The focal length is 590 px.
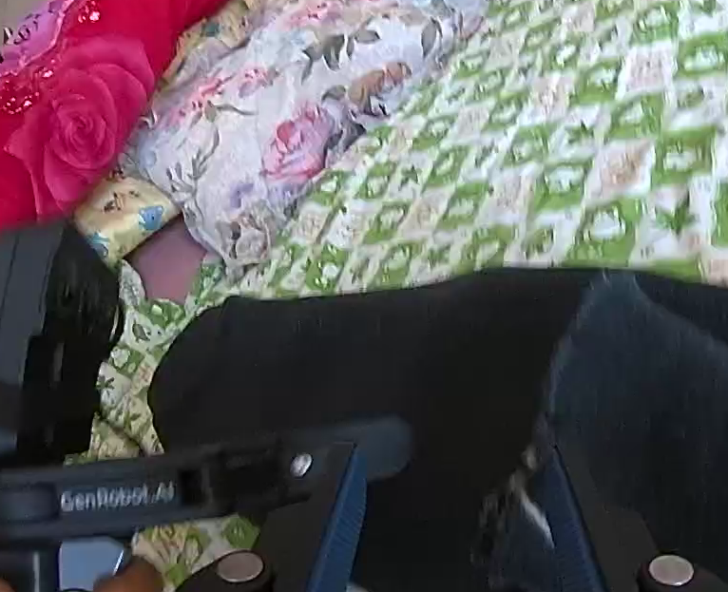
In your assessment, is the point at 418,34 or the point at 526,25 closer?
the point at 526,25

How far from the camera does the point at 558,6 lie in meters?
0.440

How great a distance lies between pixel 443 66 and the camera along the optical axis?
541mm

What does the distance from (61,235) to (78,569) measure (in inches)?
4.55

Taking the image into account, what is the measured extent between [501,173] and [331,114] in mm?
272

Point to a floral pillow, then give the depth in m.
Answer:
[306, 89], 0.583 m

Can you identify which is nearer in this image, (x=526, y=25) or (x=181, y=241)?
(x=526, y=25)

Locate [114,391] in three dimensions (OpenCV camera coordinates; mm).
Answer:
(-285, 105, 614)

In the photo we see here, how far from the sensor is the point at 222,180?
58.3cm

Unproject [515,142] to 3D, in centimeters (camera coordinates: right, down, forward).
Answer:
(10.1, -10.6, 37.9)

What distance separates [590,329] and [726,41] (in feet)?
0.859

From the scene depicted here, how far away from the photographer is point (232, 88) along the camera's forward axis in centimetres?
60.0

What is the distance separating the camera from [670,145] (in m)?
0.267

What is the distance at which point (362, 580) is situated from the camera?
21.0 cm

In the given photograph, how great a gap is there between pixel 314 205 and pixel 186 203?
0.521 ft

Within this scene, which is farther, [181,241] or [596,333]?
[181,241]

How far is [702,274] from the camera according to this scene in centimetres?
20.9

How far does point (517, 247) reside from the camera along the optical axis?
0.310 meters
